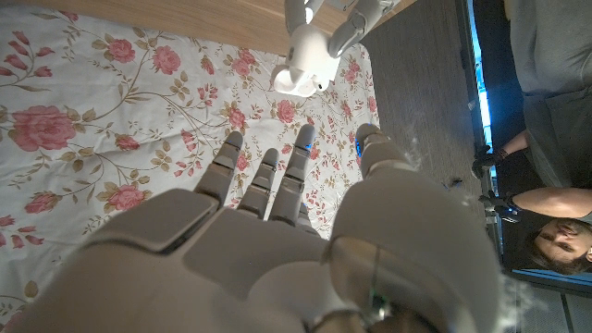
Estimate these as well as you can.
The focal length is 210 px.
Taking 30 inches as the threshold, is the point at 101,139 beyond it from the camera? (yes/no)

no

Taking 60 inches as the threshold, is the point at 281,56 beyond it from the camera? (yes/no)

no

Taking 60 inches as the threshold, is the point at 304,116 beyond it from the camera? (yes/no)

no

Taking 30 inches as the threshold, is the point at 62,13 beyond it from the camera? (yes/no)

no

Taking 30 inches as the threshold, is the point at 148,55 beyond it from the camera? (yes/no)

no

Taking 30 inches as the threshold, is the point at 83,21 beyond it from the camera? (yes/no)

no

